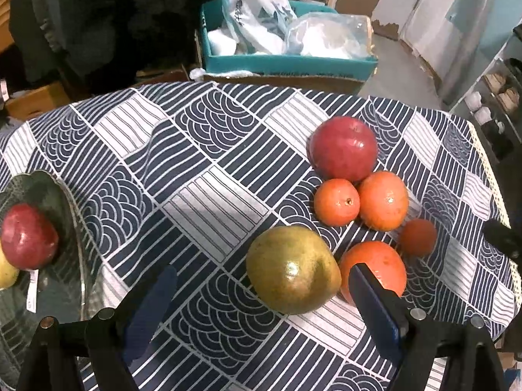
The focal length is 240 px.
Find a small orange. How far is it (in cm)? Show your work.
Pixel: (336, 197)
Opposite edges: (336, 178), (336, 226)
Span in pixels = 226 − 178 = 48 px
True span ≈ 4.4 cm
Distance from the camera = focal length × true span ÷ span in pixels = 240 × 4.4 ÷ 48 = 22.0 cm
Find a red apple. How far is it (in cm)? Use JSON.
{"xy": [343, 150], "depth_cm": 20.9}
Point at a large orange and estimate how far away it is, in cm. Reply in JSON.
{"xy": [383, 194], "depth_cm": 20.6}
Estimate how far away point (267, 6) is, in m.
0.328
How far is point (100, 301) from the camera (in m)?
0.151
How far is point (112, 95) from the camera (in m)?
0.239
